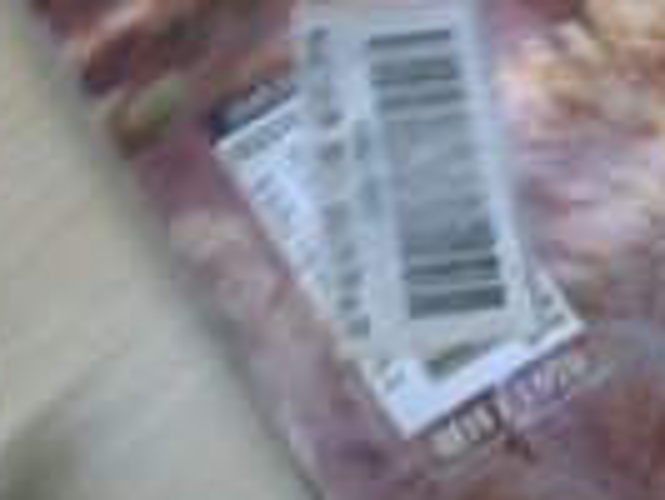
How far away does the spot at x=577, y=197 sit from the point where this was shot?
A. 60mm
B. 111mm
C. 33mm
B.
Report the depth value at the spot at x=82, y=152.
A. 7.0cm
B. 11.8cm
B.
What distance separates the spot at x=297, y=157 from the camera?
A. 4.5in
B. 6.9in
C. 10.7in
A.
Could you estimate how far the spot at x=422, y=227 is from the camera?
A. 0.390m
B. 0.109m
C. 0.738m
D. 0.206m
B.
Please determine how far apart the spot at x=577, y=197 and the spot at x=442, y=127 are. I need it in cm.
1.6cm.
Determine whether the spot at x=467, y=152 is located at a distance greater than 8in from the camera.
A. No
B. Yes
A.
